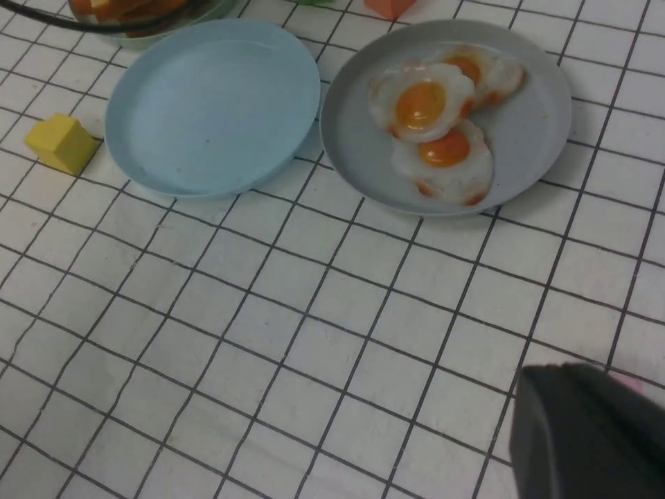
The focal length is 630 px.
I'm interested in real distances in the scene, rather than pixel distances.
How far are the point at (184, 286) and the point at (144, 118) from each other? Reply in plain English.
Straight-line distance, the point at (184, 286) to the point at (144, 118): 0.174 m.
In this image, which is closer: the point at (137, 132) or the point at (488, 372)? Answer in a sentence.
From the camera's viewpoint, the closer of the point at (137, 132) and the point at (488, 372) is the point at (488, 372).
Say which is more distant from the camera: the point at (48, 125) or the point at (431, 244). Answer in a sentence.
As for the point at (48, 125) and the point at (431, 244), the farther away is the point at (48, 125).
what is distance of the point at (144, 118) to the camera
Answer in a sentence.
The point at (144, 118) lies at roughly 0.551 m from the camera.
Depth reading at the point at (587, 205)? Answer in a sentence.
The point at (587, 205) sits 0.449 m from the camera.
